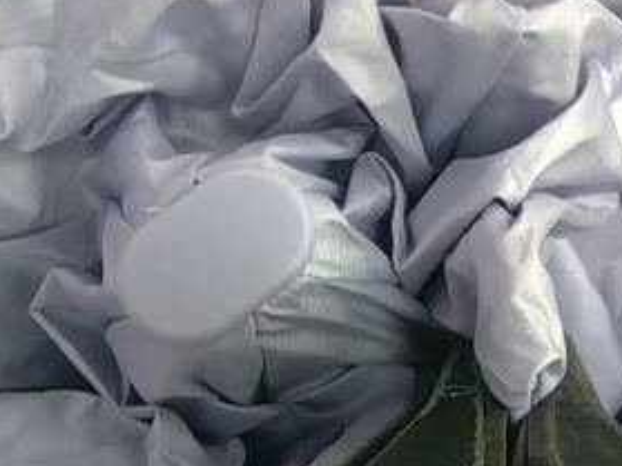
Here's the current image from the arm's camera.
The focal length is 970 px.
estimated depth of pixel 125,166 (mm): 132
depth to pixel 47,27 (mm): 133
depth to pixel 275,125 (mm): 129
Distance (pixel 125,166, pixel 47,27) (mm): 20
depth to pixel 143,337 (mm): 128
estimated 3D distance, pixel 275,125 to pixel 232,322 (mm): 28
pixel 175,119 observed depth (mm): 135
